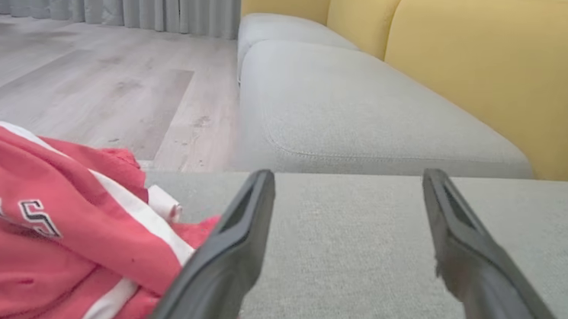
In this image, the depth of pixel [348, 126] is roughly 673 millimetres.
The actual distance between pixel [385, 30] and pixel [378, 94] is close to 922 millimetres.
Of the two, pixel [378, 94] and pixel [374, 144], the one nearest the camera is pixel [374, 144].
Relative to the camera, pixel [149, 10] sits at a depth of 3423 millimetres.
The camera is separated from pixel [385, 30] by 1634 millimetres.
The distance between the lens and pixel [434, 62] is 1178 millimetres.
